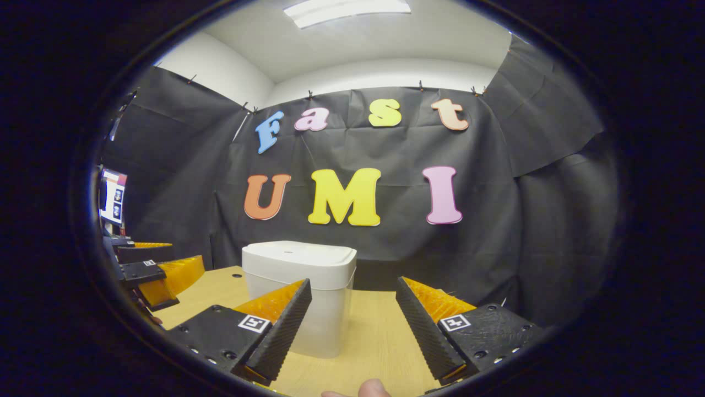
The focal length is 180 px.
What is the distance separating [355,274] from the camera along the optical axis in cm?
73.7

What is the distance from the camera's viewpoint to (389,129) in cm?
83.9

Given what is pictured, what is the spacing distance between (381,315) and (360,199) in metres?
0.560

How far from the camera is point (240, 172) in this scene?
0.985 meters

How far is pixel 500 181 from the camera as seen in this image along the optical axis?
0.623 meters

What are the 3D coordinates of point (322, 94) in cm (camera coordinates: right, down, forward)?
(-23.3, -89.7, 100.1)

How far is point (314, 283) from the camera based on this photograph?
0.712ft

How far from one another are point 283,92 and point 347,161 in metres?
1.660

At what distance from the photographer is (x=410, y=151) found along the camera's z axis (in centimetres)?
79.6

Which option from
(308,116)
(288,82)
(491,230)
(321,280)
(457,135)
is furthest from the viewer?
(288,82)

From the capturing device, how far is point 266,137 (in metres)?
1.014

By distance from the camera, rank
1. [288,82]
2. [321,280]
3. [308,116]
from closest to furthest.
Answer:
[321,280] < [308,116] < [288,82]

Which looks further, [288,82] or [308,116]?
[288,82]

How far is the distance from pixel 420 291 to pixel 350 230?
0.673m

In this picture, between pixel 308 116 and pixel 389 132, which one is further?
pixel 308 116

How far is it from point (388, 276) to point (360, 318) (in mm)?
282

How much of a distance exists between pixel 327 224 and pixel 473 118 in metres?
1.022

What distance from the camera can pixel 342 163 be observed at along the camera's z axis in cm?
85.1

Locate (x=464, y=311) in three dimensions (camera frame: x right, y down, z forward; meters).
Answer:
(0.070, 0.077, 0.075)

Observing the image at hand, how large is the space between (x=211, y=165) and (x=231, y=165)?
160 millimetres

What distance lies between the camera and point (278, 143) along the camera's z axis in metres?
0.976

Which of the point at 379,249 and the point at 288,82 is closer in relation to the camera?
the point at 379,249

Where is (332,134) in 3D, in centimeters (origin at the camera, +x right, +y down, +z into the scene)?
(-12.4, -44.3, 90.4)
